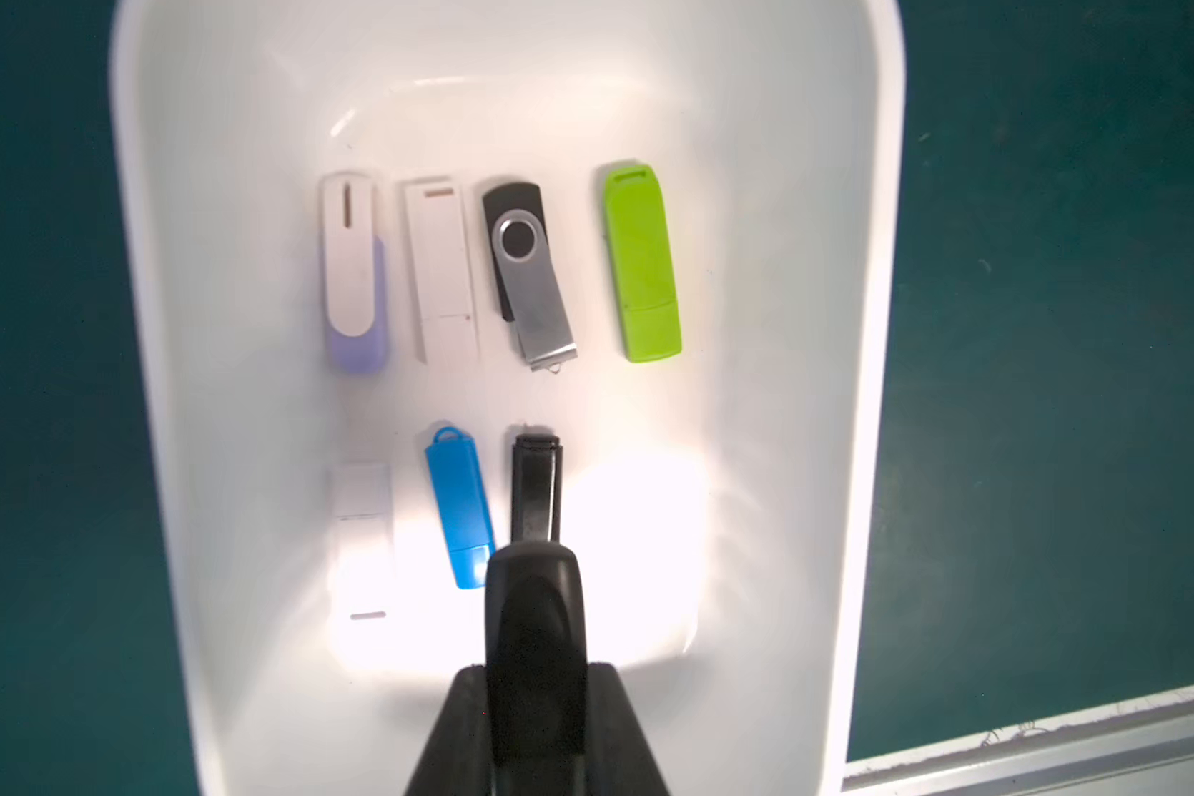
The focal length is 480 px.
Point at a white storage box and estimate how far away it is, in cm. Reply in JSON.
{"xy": [480, 61], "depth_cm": 14.2}
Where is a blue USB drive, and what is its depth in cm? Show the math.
Location: (452, 458)
Opposite edges: (445, 428), (479, 586)
Size in the image = sqrt((479 - 445)^2 + (586 - 428)^2) = 162 px
Actual size: about 5.6 cm
Distance from the camera = focal length * actual size / size in the image = 480 * 5.6 / 162 = 16.6 cm
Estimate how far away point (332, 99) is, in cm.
14.0
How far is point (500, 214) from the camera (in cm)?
16.1
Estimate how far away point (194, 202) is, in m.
0.12
